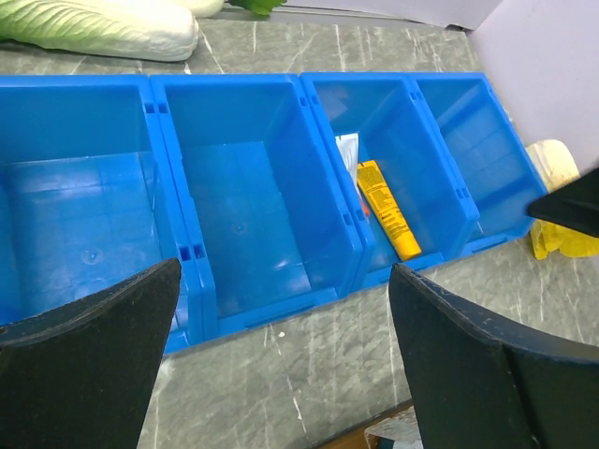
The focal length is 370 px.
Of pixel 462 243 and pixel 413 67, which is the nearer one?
pixel 462 243

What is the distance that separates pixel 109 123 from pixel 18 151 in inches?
3.55

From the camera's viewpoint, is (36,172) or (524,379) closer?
(524,379)

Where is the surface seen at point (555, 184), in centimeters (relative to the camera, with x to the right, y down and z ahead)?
(41.4, -6.8, 58.3)

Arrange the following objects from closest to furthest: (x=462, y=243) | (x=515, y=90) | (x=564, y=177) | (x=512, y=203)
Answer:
(x=462, y=243) → (x=512, y=203) → (x=564, y=177) → (x=515, y=90)

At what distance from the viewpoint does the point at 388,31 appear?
0.670 metres

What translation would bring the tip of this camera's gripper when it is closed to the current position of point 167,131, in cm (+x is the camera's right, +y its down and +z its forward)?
(-10.7, -10.0, 16.6)

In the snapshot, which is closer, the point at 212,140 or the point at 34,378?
the point at 34,378

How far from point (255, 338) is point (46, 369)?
0.332m

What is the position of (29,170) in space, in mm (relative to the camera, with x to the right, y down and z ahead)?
(-271, -57, 366)

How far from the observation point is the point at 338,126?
0.503 meters

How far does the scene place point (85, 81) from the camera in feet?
0.997

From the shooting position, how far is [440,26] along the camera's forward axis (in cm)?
76.1

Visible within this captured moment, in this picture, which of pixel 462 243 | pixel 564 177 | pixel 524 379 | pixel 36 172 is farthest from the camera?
pixel 564 177

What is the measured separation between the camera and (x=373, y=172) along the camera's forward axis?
1.681ft

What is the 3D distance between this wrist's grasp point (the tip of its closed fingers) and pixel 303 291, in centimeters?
28.2

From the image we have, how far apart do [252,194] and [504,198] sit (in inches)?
14.28

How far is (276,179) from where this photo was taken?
18.18 inches

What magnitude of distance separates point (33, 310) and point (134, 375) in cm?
29.1

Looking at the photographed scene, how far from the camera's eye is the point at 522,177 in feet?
1.631

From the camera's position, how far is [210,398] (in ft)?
1.164

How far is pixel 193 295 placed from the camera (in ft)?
0.906

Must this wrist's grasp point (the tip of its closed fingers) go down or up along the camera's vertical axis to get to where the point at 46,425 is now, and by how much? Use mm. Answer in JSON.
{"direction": "down", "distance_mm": 22}

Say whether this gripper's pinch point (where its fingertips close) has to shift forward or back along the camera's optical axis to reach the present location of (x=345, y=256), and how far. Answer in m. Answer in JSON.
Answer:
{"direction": "forward", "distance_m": 0.203}

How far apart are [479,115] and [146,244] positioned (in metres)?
0.489

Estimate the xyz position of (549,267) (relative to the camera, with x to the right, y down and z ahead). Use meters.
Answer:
(0.416, 0.068, 0.599)

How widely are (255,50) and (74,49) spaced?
0.236 metres
